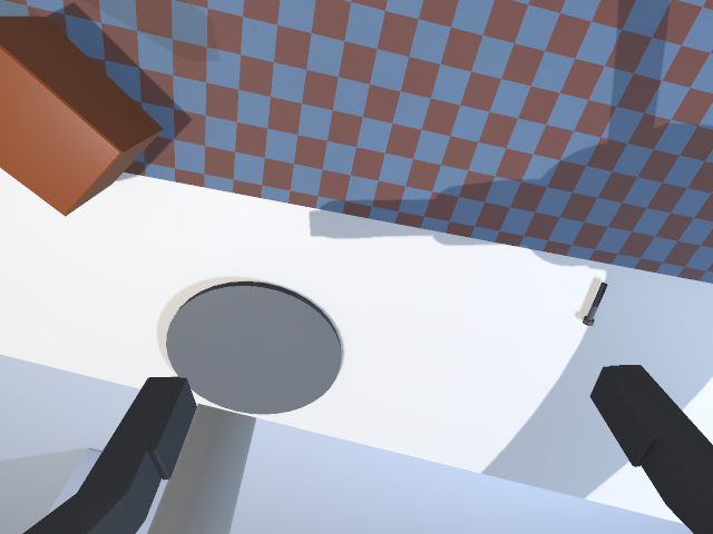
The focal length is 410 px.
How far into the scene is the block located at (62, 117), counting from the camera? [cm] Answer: approx. 12.6 centimetres
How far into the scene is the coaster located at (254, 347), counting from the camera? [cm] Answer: approx. 21.9 centimetres
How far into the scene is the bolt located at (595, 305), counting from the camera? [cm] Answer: approx. 20.8 centimetres
